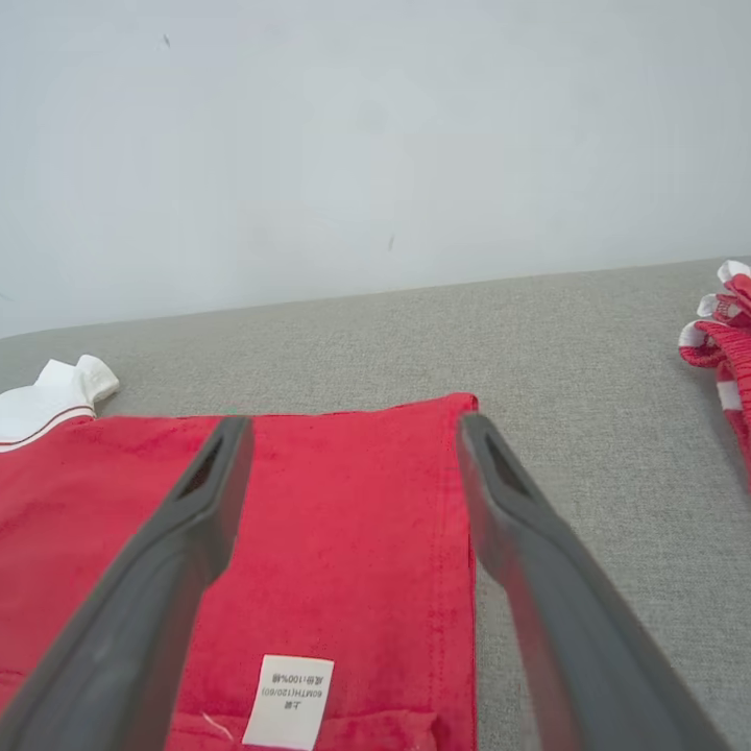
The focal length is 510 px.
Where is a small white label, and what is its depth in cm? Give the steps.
Pixel: (284, 716)
Edge pixels: (257, 695), (324, 710)
Span in the image = √((324 − 257)² + (710 − 695)²) = 69 px
Actual span ≈ 2.4 cm
Depth = focal length × actual span ÷ span in the image = 510 × 2.4 ÷ 69 = 17.7 cm
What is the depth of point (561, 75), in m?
0.46
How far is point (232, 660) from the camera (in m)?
0.21
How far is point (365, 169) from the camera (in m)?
0.54
